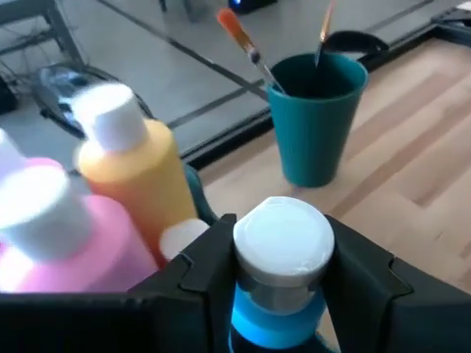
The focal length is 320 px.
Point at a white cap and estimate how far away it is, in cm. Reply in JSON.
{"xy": [285, 233], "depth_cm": 8.2}
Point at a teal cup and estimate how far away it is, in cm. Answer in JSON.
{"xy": [313, 111], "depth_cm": 23.5}
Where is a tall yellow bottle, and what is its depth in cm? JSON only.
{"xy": [130, 166], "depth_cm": 14.6}
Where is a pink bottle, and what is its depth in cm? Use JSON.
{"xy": [78, 251], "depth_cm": 11.1}
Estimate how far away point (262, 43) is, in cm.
266.7
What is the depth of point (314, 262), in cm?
7.8
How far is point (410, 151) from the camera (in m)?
0.336
